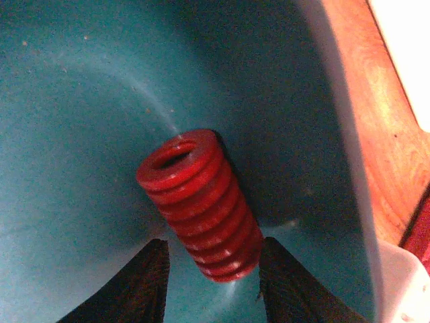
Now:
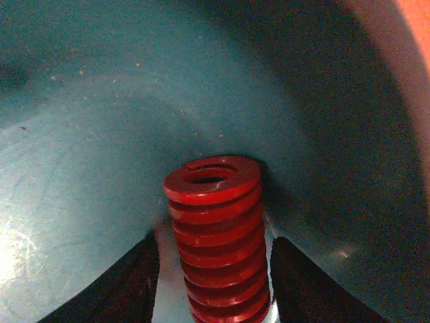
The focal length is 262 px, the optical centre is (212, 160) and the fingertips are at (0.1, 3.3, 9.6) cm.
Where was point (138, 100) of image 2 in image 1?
[88, 75]
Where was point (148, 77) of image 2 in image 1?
[96, 51]
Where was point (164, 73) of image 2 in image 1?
[112, 47]
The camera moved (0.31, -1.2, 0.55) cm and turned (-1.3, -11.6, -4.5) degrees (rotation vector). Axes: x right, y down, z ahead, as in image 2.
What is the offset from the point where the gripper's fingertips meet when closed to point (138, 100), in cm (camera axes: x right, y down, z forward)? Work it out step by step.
In image 1: (88, 75)
Lens distortion: small
Corrected for the turn = (88, 75) rotated by (1.3, 11.6, 4.5) degrees = (154, 67)
Disparity in y = 67 - 100 = -33 px
Pixels from centre = 67 - 160 = -93 px
Depth = (focal length * move down - pixels from centre * move ahead) / disparity = (262 * (-1.2) - (-93) * 0.55) / (-33) = (-314.4 - (-51.15)) / (-33) = -263.25 / (-33) = 8.0 cm
Right of the camera = (x - centre x) * depth / focal length = (138 - 212) * 8.0 / 262 = -2.3 cm
Down from the camera = (y - centre y) * depth / focal length = (100 - 160) * 8.0 / 262 = -1.8 cm
From the fingertips = (right, down, depth) - fingertips = (-2.3, -1.8, 8.0) - (0.1, 3.3, 9.6) = (-2.4, -5.1, -1.6) cm
Between the fingers? no
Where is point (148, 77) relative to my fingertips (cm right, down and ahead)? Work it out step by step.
In image 1: (96, 51)
Lens distortion: small
Corrected for the turn = (96, 51) rotated by (1.3, 11.6, 4.5) degrees = (163, 45)
Disparity in y = 45 - 77 = -32 px
Pixels from centre = 45 - 160 = -115 px
Depth = (focal length * move down - pixels from centre * move ahead) / disparity = (262 * (-1.2) - (-115) * 0.55) / (-32) = (-314.4 - (-63.25)) / (-32) = -251.15 / (-32) = 7.8 cm
Right of the camera = (x - centre x) * depth / focal length = (148 - 212) * 7.8 / 262 = -1.9 cm
Down from the camera = (y - centre y) * depth / focal length = (77 - 160) * 7.8 / 262 = -2.5 cm
From the fingertips = (right, down, depth) - fingertips = (-1.9, -2.5, 7.8) - (0.1, 3.3, 9.6) = (-2.0, -5.8, -1.8) cm
Between the fingers? no
